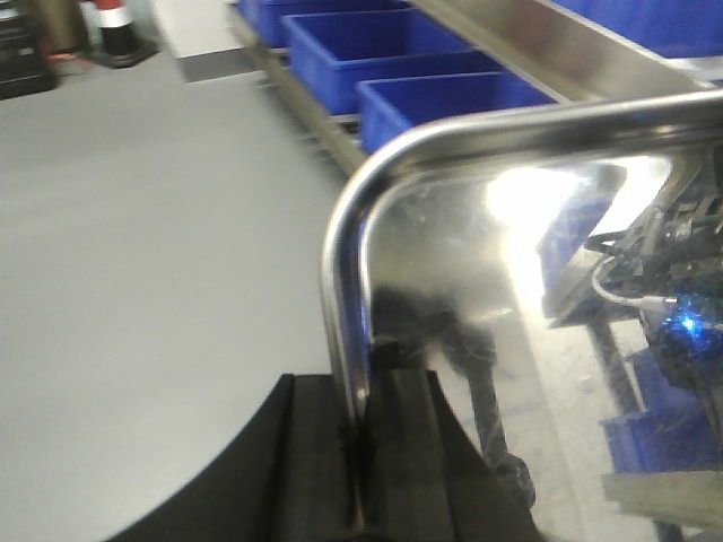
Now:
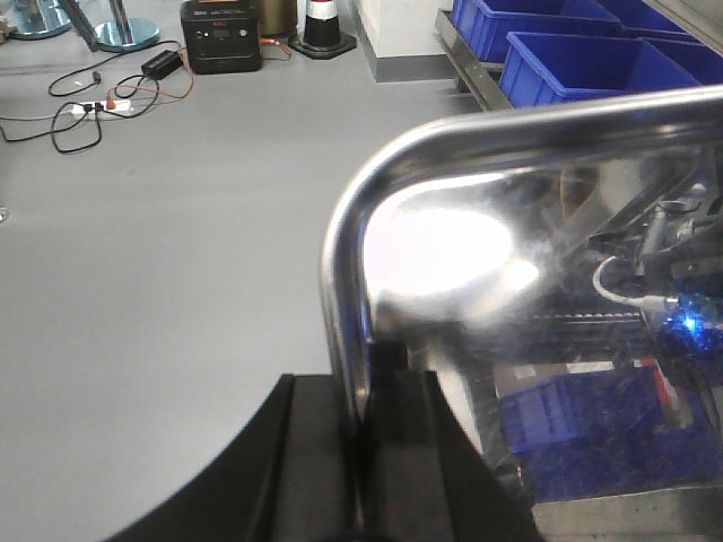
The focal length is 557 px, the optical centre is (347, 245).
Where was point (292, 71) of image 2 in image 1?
[93, 84]
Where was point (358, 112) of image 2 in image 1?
[170, 115]
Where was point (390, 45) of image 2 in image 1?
[190, 44]
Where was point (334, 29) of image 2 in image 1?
[131, 36]
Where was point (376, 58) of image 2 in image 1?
[180, 58]
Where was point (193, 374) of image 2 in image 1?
[24, 410]
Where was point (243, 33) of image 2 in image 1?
[26, 52]
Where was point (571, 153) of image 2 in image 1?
moved
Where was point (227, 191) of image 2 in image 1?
[37, 217]
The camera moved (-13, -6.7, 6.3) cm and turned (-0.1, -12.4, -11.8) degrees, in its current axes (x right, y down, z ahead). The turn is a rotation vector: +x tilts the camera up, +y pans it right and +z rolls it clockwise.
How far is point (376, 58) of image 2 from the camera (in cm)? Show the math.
Match in image 1: (180, 58)
Lens distortion: small
Without the rotation = (180, 58) rotated by (0.1, 12.4, 11.8) degrees = (344, 46)
Parallax in x = 344 − 376 = -32 px
Pixels from centre = 344 − 347 = -3 px
Depth = (focal length × move right − pixels from centre × move ahead) ÷ parallax = (557 × (-13) − (-3) × 6.3) ÷ (-32) = (-7241 − (-18.9)) ÷ (-32) = -7222.1 ÷ (-32) = 225.7 cm
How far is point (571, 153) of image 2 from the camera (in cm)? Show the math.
Match in image 1: it moved, so can't triangulate
Depth by eye ≈ 15.6 cm
